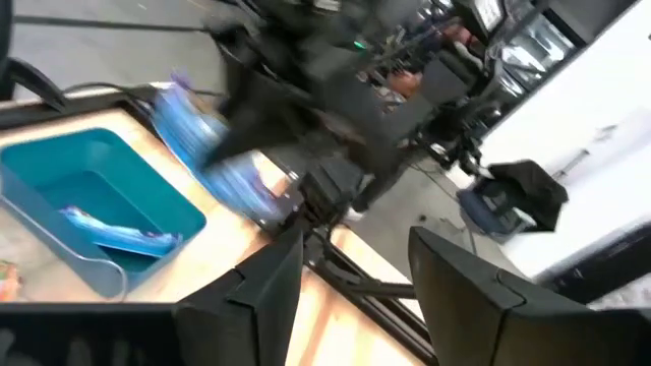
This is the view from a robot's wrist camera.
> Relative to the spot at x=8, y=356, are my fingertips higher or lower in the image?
Higher
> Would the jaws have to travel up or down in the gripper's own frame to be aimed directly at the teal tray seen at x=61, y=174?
Down
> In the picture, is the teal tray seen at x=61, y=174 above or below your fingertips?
Above
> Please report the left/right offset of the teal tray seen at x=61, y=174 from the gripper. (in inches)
Left 13.3 inches
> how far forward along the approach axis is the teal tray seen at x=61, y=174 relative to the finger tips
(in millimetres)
283 millimetres
